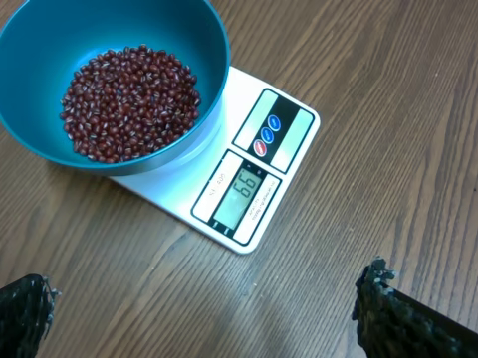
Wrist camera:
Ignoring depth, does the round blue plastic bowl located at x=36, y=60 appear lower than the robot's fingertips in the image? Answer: No
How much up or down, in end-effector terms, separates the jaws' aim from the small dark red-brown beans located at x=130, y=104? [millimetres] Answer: 11 mm up
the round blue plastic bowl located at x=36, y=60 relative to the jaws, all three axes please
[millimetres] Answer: 138 mm left; 45 mm up; 205 mm forward
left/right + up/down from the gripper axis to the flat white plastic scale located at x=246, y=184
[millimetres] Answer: 35 mm right; 54 mm down
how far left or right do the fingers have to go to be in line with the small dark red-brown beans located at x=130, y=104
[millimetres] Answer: 62 mm left
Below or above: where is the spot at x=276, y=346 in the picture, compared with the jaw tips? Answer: Below
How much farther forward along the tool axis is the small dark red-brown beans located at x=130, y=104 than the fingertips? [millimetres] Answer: Approx. 196 mm
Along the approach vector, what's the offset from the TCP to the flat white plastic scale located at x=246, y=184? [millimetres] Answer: Approx. 179 mm
